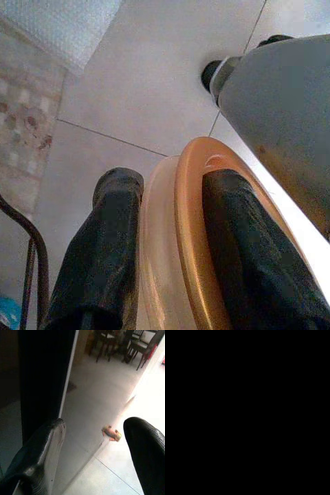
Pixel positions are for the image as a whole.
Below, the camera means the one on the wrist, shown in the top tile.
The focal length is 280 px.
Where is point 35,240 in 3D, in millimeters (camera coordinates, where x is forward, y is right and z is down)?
(646, -309, 181)

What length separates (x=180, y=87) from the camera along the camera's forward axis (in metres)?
0.566

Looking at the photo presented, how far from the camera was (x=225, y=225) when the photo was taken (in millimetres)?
69

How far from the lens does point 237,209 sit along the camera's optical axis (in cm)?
7.0

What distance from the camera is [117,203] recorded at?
0.236 ft

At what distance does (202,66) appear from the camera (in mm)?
550

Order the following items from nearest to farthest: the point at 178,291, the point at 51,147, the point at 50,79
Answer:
the point at 178,291 < the point at 50,79 < the point at 51,147

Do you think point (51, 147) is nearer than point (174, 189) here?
No

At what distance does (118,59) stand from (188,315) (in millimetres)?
533

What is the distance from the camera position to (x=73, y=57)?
518 mm

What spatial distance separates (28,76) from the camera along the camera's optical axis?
0.547 metres

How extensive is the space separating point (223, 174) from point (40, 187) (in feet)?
2.199

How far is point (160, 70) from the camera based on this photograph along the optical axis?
0.548 metres

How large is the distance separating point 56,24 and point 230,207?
52.2 centimetres

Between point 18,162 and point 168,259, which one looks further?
point 18,162

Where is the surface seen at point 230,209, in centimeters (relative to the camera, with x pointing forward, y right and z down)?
(7.1, 1.6, 1.1)

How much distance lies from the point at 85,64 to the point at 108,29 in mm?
80
